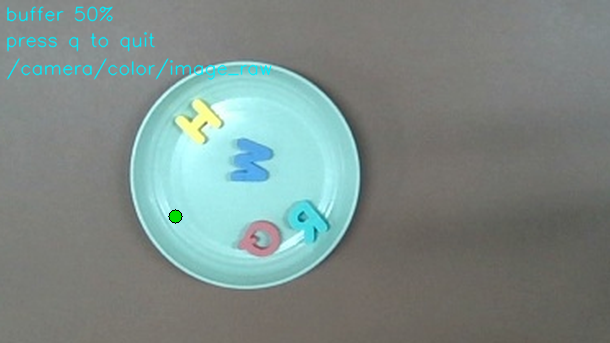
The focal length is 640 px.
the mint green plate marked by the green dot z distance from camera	56.5 centimetres
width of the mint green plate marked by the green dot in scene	19.9 centimetres
